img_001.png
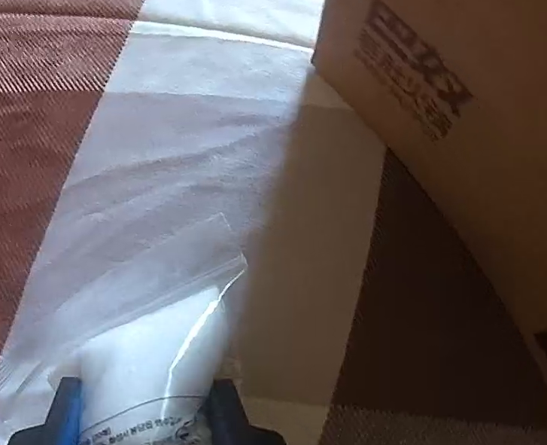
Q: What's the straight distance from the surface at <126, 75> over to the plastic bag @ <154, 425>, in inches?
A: around 5.0 inches
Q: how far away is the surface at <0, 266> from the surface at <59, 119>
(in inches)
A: around 2.3 inches
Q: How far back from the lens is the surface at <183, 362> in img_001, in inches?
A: around 4.3 inches
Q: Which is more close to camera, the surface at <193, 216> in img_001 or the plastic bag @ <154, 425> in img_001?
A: the plastic bag @ <154, 425> in img_001
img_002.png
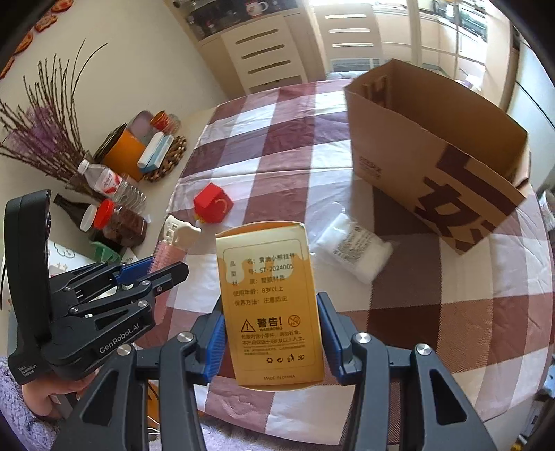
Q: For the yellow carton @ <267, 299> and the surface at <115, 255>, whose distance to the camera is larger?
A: the surface at <115, 255>
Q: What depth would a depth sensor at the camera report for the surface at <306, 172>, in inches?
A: around 14.0 inches
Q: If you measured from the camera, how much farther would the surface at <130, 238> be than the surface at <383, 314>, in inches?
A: around 6.9 inches
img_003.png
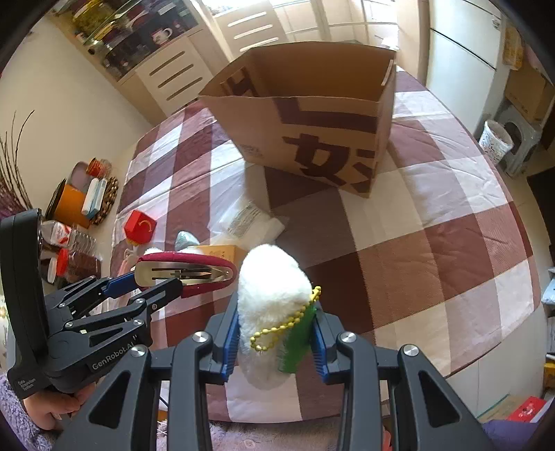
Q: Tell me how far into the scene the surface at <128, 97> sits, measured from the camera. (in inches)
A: around 33.9 inches
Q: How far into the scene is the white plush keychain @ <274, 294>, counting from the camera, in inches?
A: around 3.3 inches
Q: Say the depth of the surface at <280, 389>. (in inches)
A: around 8.9 inches
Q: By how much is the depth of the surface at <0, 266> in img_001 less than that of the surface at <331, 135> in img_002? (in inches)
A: 9.3 inches
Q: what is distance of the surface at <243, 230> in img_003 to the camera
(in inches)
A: around 11.0 inches
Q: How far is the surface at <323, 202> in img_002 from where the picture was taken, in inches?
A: around 12.7 inches
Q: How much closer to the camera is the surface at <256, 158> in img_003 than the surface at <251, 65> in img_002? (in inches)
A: 21.1 inches
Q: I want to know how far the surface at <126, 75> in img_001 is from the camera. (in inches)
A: around 6.4 inches
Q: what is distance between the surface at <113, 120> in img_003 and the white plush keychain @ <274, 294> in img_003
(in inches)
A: around 52.0 inches
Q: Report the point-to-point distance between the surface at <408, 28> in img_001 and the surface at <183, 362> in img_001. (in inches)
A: around 4.1 inches
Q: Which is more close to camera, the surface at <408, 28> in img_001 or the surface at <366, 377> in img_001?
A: the surface at <408, 28> in img_001
